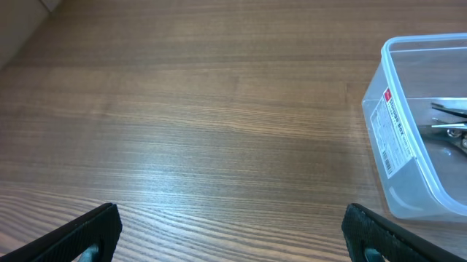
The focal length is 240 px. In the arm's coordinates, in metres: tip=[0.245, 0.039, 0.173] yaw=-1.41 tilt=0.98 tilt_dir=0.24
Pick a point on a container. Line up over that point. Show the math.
Container: pixel (420, 76)
Going straight down, the gripper lands at: (252, 247)
Offset right in the image ≈ 0.214 m
Offset up in the image ≈ 0.188 m
Image right, in the arm's axes = (cos(yaw), sin(yaw)) = (cos(-1.41), sin(-1.41)) = (0.160, -0.987)
Image up, in the arm's axes = (-sin(yaw), cos(yaw)) = (0.987, 0.160)
Move = offset right × image right + offset up × image up = 0.214 × (0.160, -0.987) + 0.188 × (0.987, 0.160) = (0.220, -0.181) m
Target = tip + move = (0.245, 0.039) + (0.220, -0.181) = (0.465, -0.142) m
Length of the move = √(0.220² + (-0.181)²) = 0.285 m
Lined up to begin with (within 0.02 m)? 0.285 ≥ 0.02, so no
